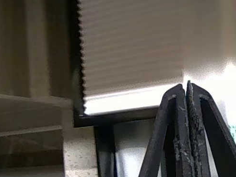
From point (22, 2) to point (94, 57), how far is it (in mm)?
101

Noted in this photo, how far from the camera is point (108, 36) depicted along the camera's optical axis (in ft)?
0.740

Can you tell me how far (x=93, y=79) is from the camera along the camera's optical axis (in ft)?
0.743

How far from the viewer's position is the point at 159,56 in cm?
20.6

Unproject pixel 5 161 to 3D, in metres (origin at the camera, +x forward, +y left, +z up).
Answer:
(0.662, 0.227, -0.151)

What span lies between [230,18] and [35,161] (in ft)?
1.755

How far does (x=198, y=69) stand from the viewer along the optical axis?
186 mm

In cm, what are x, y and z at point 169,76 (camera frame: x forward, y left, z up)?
(20.2, -3.4, 0.7)

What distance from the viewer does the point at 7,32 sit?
0.265m

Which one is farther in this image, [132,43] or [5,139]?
[5,139]

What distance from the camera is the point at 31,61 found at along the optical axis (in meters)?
0.281

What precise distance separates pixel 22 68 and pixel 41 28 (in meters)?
0.040

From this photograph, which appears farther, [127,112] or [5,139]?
[5,139]

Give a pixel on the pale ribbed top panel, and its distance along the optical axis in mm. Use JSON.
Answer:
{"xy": [131, 25], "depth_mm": 218}

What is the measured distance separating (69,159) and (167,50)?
0.159 metres

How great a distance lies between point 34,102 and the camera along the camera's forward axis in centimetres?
28.3

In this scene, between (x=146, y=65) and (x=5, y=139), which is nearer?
(x=146, y=65)

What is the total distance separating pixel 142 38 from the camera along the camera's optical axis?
21.3cm
